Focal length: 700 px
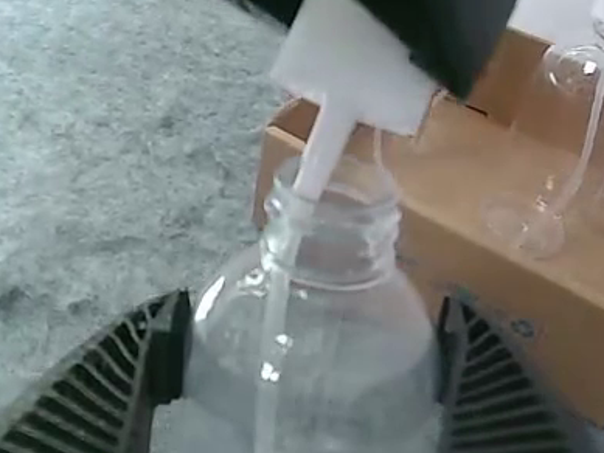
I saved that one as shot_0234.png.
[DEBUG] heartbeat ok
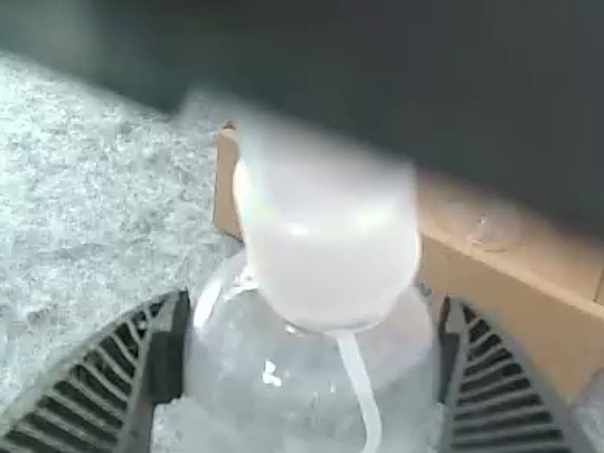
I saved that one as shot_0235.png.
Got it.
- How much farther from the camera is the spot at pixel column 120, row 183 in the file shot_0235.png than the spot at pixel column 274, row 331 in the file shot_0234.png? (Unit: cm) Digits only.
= 20.6
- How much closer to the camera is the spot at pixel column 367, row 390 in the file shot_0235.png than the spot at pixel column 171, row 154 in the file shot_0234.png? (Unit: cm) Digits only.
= 22.4
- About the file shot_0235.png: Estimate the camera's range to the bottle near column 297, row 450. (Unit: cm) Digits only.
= 11.5
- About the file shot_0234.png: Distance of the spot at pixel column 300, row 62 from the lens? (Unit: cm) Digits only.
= 10.9
